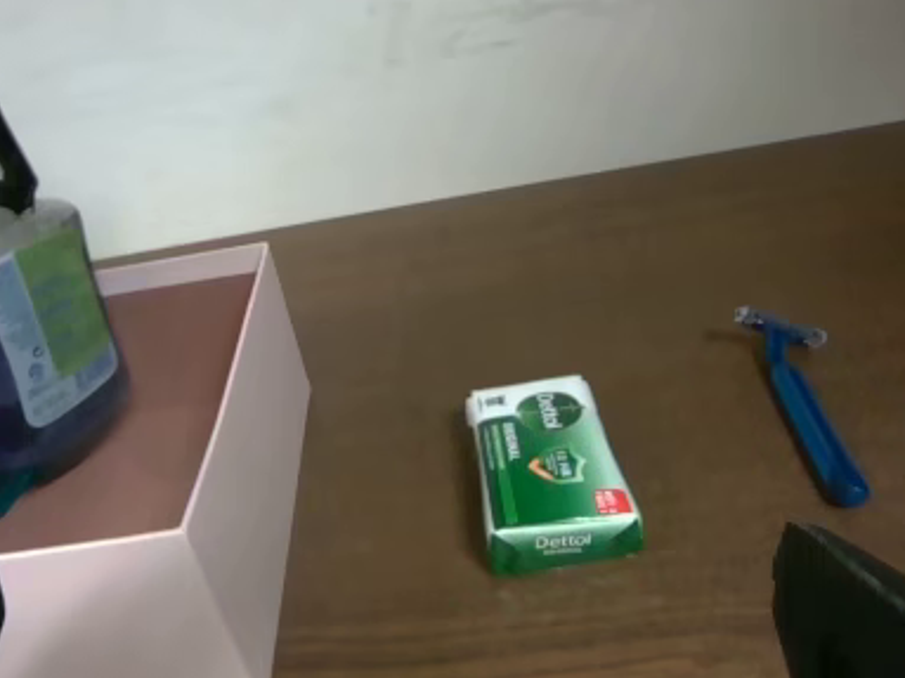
Prompt: Estimate the distance from the fingertips to the blue razor. Answer in a sentence.
Response: The separation between the fingertips and the blue razor measures 27.4 centimetres.

Prompt: Say whether the green Dettol soap bar is left of the gripper. (Y/N)
Response: N

Prompt: Distance from the jaw tips to the green Dettol soap bar along the approach axis? Answer in a sentence.
Response: The axial distance from the jaws to the green Dettol soap bar is 15.9 centimetres.

